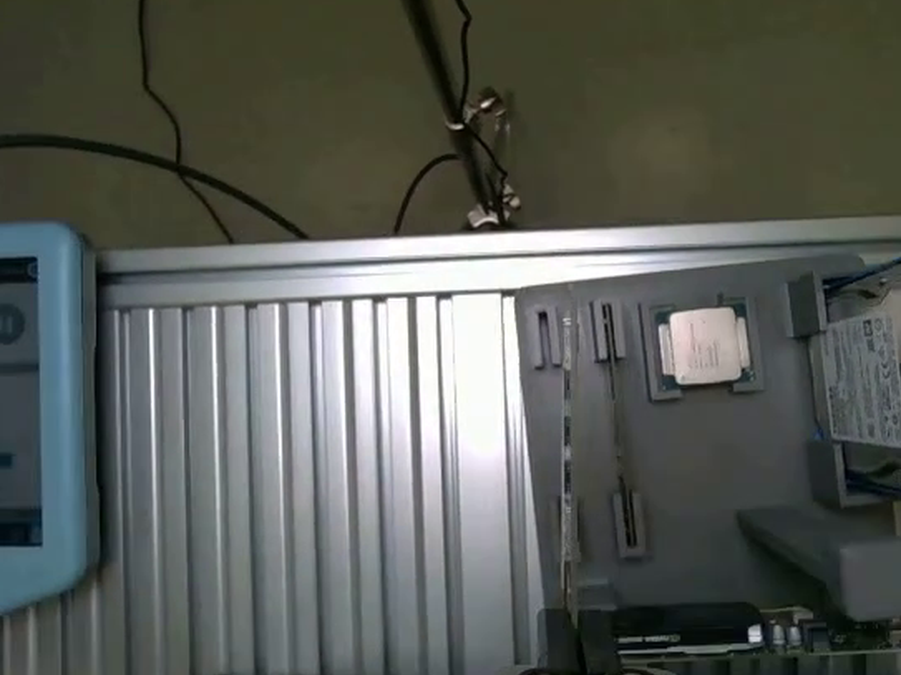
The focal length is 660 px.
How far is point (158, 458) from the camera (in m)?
0.401
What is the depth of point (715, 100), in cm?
123.6
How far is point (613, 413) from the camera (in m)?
0.383
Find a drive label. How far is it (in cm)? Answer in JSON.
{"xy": [885, 377], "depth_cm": 29.5}
